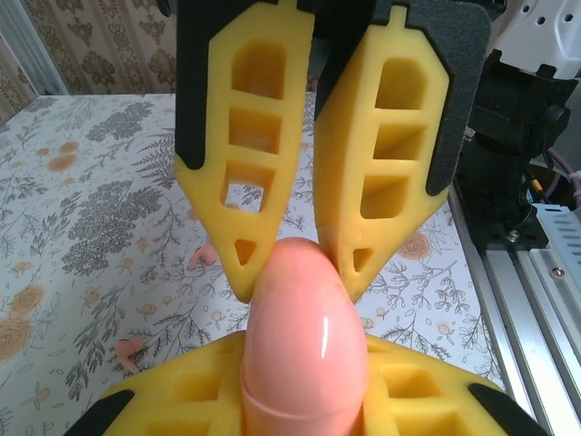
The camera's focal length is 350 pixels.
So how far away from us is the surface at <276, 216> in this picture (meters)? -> ~0.078 metres
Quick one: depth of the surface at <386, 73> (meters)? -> ~0.076 metres
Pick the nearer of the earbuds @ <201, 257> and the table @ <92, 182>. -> the earbuds
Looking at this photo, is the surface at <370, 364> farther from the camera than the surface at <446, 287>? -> nope
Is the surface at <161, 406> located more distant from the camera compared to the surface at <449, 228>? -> nope
